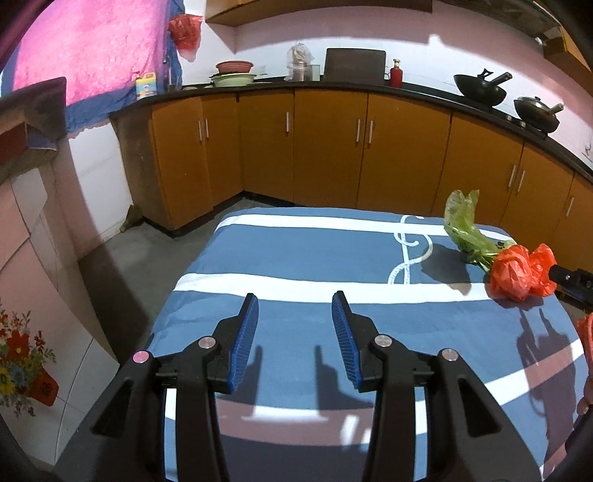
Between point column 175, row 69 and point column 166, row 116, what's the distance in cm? Around 69.4 cm.
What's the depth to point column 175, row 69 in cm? Around 107.8 cm.
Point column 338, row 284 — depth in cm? Around 23.5 cm.
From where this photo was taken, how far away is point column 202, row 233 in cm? Around 124.5 cm.
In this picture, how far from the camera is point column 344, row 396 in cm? Around 13.7 cm.
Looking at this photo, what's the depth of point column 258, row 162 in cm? Around 131.1 cm.
